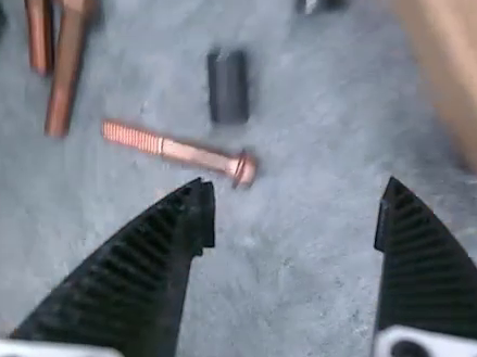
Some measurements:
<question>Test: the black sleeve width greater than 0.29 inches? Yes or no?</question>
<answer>yes</answer>
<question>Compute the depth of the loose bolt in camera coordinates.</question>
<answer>9 inches</answer>
